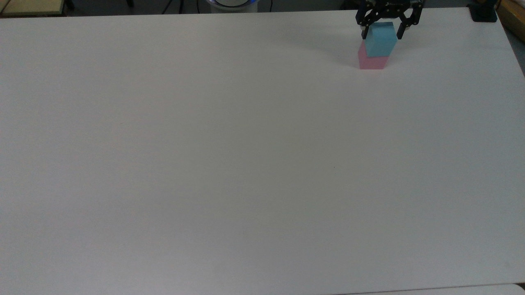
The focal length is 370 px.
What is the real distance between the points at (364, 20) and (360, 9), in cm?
2.8
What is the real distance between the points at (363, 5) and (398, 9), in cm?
8.2
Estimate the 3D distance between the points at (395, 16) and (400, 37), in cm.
6.9
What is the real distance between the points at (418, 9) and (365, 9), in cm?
12.9
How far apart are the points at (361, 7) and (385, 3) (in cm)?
5.7
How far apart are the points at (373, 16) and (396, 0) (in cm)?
7.1
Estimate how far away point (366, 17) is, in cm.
91.3
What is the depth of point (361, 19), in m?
0.893
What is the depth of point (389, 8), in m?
0.865
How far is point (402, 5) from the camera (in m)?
0.869
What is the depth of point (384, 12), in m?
0.871
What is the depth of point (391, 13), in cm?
88.5
